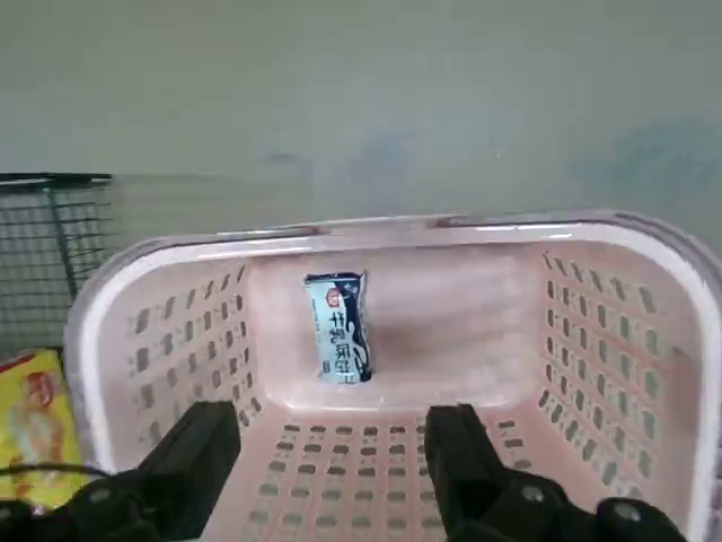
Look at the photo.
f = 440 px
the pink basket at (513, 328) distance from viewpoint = 354 millimetres.
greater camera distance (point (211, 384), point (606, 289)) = Point (211, 384).
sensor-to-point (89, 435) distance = 207 millimetres.
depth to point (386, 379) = 371 millimetres.
